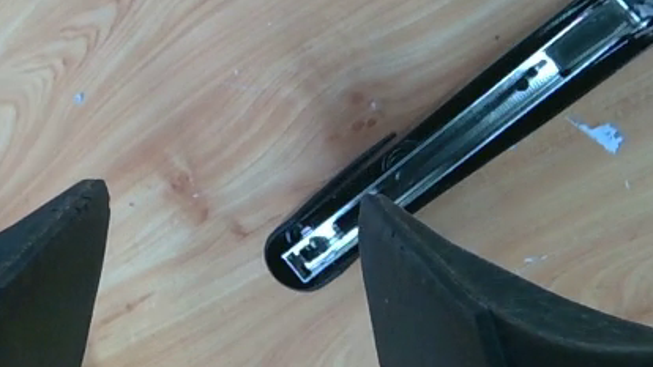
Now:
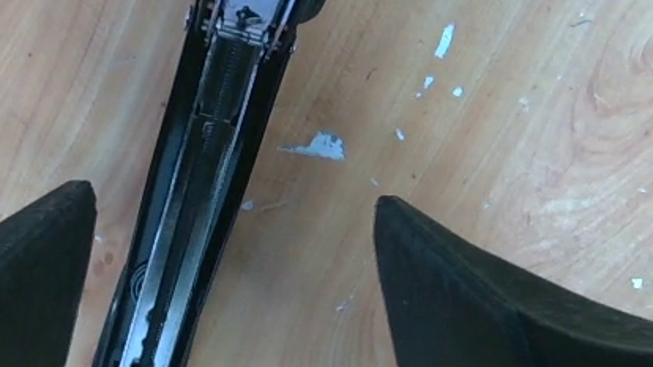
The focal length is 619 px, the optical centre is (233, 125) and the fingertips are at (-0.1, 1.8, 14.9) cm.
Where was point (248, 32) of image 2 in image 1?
[636, 9]
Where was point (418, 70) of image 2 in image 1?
out of view
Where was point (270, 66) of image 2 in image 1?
[630, 46]
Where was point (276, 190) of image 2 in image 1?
[541, 147]
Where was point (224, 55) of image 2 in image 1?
[599, 17]
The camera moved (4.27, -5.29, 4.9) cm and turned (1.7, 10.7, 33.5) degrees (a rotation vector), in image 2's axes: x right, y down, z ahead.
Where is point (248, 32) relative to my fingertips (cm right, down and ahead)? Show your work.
In image 1: (636, 9)
Lens distortion: small
With the camera's turn undone = (636, 9) rotated by (-1.7, -10.7, -33.5) degrees = (381, -118)
Disparity in y = -118 - 32 = -150 px
Pixels from centre = -118 - 125 = -243 px
Depth = (focal length * move down - pixels from centre * move ahead) / disparity = (619 * (-5.29) - (-243) * 4.9) / (-150) = (-3274.51 - (-1190.7)) / (-150) = -2083.81 / (-150) = 13.9 cm
Right of the camera = (x - centre x) * depth / focal length = (248 - 233) * 13.9 / 619 = 0.3 cm
Down from the camera = (y - centre y) * depth / focal length = (32 - 125) * 13.9 / 619 = -2.1 cm
From the fingertips = (right, down, depth) - fingertips = (0.3, -2.1, 13.9) - (-0.1, 1.8, 14.9) = (0.4, -3.9, -1.0) cm
Between the fingers? no
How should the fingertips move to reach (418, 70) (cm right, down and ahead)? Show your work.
In image 1: out of view, so can't triangulate
Depth by eye ≈ 15.7 cm
Right of the camera = (x - centre x) * depth / focal length = (418 - 233) * 15.7 / 619 = 4.7 cm
Down from the camera = (y - centre y) * depth / focal length = (70 - 125) * 15.7 / 619 = -1.4 cm
From the fingertips = (right, down, depth) - fingertips = (4.7, -1.4, 15.7) - (-0.1, 1.8, 14.9) = (4.8, -3.2, 0.8) cm
Between the fingers? no
